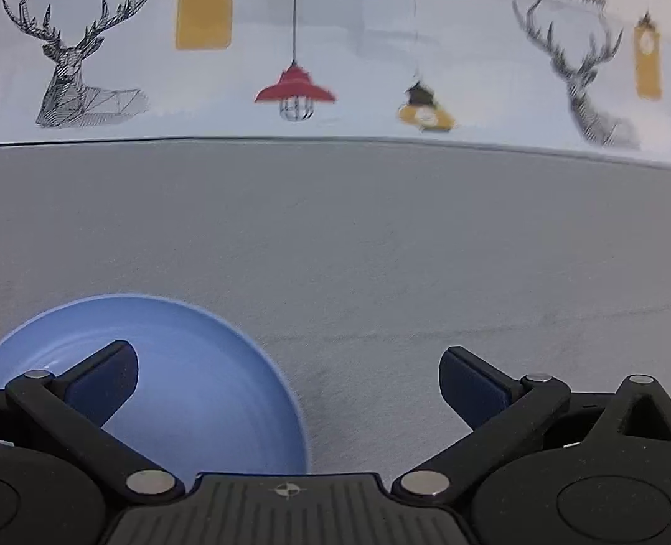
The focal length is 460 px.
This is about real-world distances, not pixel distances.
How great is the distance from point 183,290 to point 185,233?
0.173 ft

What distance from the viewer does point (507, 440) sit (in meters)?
0.072

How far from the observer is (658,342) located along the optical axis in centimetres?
31.5

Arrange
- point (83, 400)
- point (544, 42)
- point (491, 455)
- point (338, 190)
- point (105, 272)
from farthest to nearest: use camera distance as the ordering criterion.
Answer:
point (544, 42) > point (338, 190) > point (105, 272) > point (83, 400) > point (491, 455)

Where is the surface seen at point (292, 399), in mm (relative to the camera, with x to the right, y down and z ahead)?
(-21, 66, 234)

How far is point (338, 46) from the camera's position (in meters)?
0.464

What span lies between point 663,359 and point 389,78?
0.391m

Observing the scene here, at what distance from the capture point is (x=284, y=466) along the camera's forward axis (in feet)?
0.730

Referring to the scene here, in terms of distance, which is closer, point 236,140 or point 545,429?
point 545,429

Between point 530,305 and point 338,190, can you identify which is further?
point 338,190

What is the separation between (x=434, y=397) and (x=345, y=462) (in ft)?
0.224

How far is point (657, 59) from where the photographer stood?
20.84 inches

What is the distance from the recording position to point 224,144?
1.328 ft

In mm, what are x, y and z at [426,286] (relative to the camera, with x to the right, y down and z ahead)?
(64, 10, 328)

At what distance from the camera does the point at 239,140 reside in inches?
16.19

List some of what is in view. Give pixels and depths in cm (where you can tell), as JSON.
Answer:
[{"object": "printed cloth band", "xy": [294, 27]}, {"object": "blue plate", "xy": [194, 338], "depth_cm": 26.1}]

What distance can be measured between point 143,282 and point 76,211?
0.100 meters

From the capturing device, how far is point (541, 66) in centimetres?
50.6
